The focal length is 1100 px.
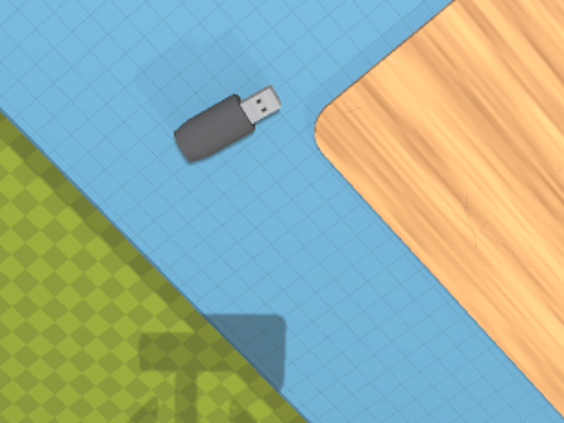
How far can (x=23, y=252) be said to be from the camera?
1197mm

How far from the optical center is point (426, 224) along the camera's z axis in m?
0.407

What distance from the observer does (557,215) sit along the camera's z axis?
40.6 cm

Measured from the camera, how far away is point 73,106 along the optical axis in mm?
390

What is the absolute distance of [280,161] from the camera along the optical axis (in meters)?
0.399

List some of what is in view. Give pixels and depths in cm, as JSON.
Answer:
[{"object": "plug", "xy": [224, 122], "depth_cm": 38.0}]
